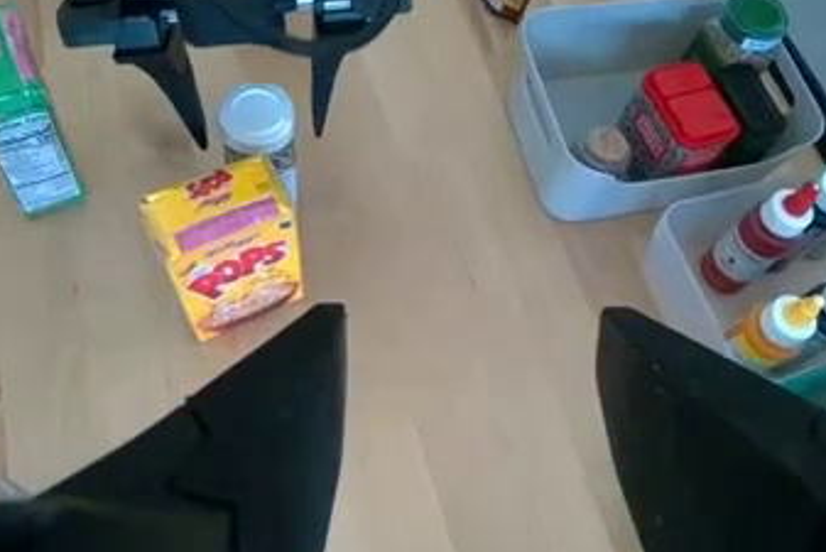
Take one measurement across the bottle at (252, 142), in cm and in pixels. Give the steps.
True size: about 3.9 cm
Opposite edges: (225, 144), (293, 141)
Size in pixels = sqrt((293 - 225)^2 + (144 - 141)^2) = 68 px
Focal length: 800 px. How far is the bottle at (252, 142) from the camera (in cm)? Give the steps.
Depth = focal length * true size / size in pixels = 800 * 3.9 / 68 = 45.9 cm
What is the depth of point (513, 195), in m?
0.585
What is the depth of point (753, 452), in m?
0.067
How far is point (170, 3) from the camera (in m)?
0.418
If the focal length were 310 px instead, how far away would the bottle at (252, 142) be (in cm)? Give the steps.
Depth = focal length * true size / size in pixels = 310 * 3.9 / 68 = 17.8 cm
